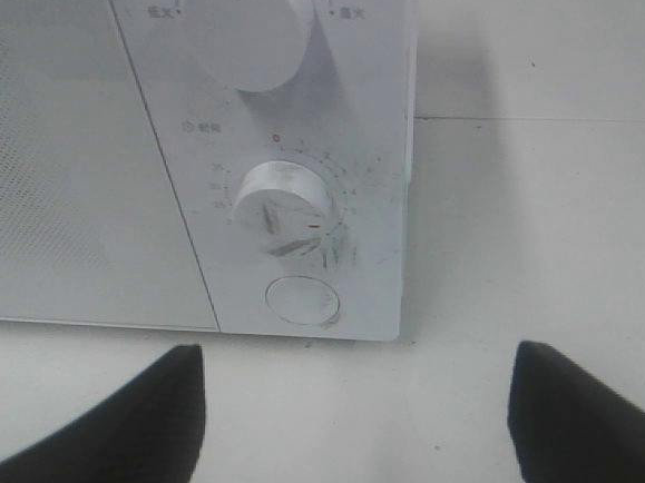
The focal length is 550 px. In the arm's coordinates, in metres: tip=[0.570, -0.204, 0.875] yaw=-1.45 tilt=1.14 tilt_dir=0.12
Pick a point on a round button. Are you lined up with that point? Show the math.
Round button: pixel (303, 302)
Where the gripper would land, going straight down: below the image
Error right in the image ≈ -0.022 m
Error up in the image ≈ 0.103 m
Image right, in the arm's axes = (cos(yaw), sin(yaw)) = (cos(-1.45), sin(-1.45)) = (0.121, -0.993)
Image up, in the arm's axes = (-sin(yaw), cos(yaw)) = (0.993, 0.121)
Move = error right × image right + error up × image up = -0.022 × (0.121, -0.993) + 0.103 × (0.993, 0.121) = (0.100, 0.034) m
Target = tip + move = (0.570, -0.204) + (0.100, 0.034) = (0.670, -0.170) m
Distance to move = √(0.100² + 0.034²) = 0.106 m
Lined up (within 0.02 m)? 0.106 ≥ 0.02, so no
